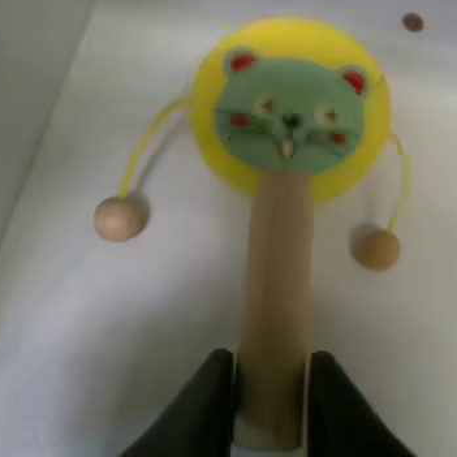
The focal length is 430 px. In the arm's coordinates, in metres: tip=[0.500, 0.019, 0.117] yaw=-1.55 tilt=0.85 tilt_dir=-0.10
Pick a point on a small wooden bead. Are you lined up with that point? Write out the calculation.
Small wooden bead: pixel (117, 218)
Where the gripper would land if lowered straight down: (271, 357)
Error right in the picture ≈ -0.042 m
Error up in the picture ≈ 0.036 m
Picture right, in the arm's axes = (cos(yaw), sin(yaw)) = (cos(-1.55), sin(-1.55)) = (0.021, -1.000)
Picture up, in the arm's axes = (-sin(yaw), cos(yaw)) = (1.000, 0.021)
Move = error right · picture right + error up · picture up = -0.042 · (0.021, -1.000) + 0.036 · (1.000, 0.021) = (0.035, 0.043) m
Goal = tip + move = (0.500, 0.019) + (0.035, 0.043) = (0.535, 0.062) m
Distance to move = √(0.035² + 0.043²) = 0.055 m
Lined up (within 0.02 m)? 0.055 ≥ 0.02, so no
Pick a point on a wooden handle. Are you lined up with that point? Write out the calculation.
Wooden handle: pixel (276, 309)
Where the gripper would land if lowered straight down: (271, 357)
Error right in the picture ≈ -0.001 m
Error up in the picture ≈ 0.010 m
Picture right, in the arm's axes = (cos(yaw), sin(yaw)) = (cos(-1.55), sin(-1.55)) = (0.021, -1.000)
Picture up, in the arm's axes = (-sin(yaw), cos(yaw)) = (1.000, 0.021)
Move = error right · picture right + error up · picture up = -0.001 · (0.021, -1.000) + 0.010 · (1.000, 0.021) = (0.010, 0.001) m
Goal = tip + move = (0.500, 0.019) + (0.010, 0.001) = (0.510, 0.020) m
Distance to move = √(0.010² + 0.001²) = 0.010 m
Lined up (within 0.02 m)? 0.010 < 0.02, so yes
